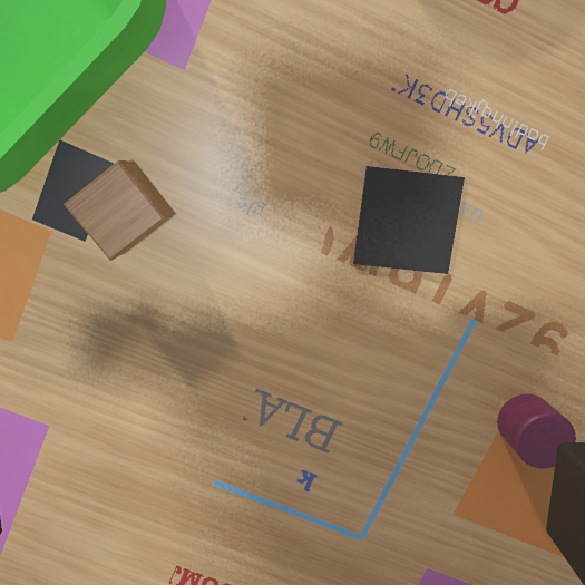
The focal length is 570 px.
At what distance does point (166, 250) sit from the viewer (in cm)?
29.8

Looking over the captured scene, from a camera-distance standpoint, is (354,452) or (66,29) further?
(354,452)

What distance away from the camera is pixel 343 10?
277 millimetres

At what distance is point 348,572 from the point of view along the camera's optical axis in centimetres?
34.2

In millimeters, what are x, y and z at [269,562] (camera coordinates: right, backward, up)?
(-14, -338, -160)

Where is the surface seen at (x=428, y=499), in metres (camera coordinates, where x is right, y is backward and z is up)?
(0.079, -0.333, -0.121)

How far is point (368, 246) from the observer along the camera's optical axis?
0.298m

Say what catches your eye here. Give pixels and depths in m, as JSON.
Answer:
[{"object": "tile", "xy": [408, 220], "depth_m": 0.296}, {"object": "cylinder", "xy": [534, 429], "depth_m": 0.295}, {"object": "block", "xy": [119, 208], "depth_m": 0.260}]

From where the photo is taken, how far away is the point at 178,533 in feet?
1.091

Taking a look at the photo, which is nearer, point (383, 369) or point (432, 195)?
point (432, 195)

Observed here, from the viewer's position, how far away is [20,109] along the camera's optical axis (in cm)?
27.8

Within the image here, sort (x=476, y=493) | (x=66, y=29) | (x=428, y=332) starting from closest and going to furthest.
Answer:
(x=66, y=29), (x=428, y=332), (x=476, y=493)

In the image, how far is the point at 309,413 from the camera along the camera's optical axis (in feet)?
1.048

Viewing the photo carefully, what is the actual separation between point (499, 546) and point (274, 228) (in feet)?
0.759

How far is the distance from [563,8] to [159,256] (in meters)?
0.235

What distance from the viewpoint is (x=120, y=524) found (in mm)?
330

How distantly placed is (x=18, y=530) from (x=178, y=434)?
0.365 ft

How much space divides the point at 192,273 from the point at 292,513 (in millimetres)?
151
